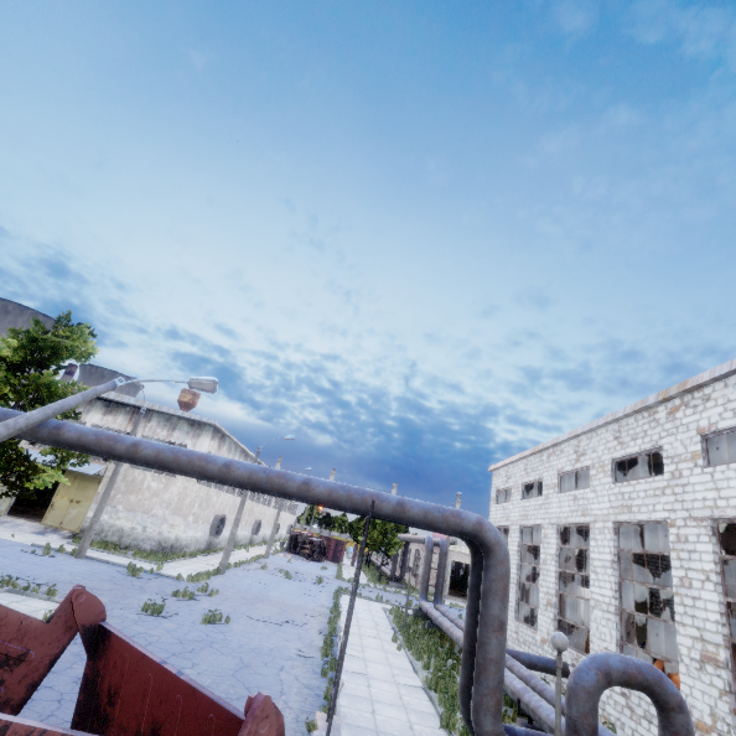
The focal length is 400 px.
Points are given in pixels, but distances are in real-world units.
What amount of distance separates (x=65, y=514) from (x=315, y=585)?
1914 centimetres

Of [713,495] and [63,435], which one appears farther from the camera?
[713,495]

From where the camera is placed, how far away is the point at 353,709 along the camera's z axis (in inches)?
421

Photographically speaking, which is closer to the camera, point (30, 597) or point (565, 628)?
point (30, 597)

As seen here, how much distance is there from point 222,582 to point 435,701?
16.3m

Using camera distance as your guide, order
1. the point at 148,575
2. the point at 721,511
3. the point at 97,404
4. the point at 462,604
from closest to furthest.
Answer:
the point at 721,511 → the point at 148,575 → the point at 97,404 → the point at 462,604

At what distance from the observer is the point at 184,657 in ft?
37.9

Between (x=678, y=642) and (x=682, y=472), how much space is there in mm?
5034

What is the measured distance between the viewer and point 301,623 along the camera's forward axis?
18.3 m

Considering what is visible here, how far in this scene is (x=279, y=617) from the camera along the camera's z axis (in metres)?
18.7

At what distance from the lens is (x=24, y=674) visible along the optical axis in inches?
155

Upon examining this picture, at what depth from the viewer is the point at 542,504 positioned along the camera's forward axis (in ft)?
72.0

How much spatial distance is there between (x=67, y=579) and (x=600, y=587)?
22.4 m

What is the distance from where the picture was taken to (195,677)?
10.4 m

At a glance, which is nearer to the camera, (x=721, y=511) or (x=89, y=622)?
(x=89, y=622)

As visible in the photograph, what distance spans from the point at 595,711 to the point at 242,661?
32.6ft

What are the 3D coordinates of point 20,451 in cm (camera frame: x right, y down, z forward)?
(-1241, 303, 1392)

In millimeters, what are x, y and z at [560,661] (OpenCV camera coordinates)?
(3519, 5390, 7211)

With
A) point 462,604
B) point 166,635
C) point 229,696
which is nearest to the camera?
point 229,696

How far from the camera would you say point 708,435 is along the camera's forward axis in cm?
1256

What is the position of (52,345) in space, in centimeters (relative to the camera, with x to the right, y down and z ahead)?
(-1143, -78, 1420)

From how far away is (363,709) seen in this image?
35.6 ft

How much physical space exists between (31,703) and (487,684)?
9061 millimetres
